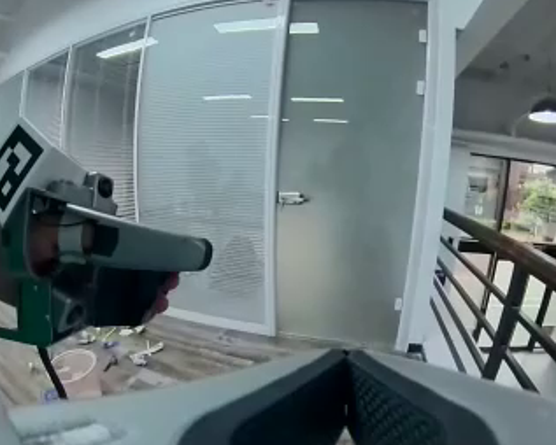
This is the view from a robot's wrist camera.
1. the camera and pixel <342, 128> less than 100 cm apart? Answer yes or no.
No.
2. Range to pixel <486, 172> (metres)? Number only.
3.557
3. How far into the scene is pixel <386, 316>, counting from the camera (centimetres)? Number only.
159.8
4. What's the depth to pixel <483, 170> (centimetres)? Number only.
357.4
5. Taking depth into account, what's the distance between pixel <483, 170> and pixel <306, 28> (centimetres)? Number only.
395.1
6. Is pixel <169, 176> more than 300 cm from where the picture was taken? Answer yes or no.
No.
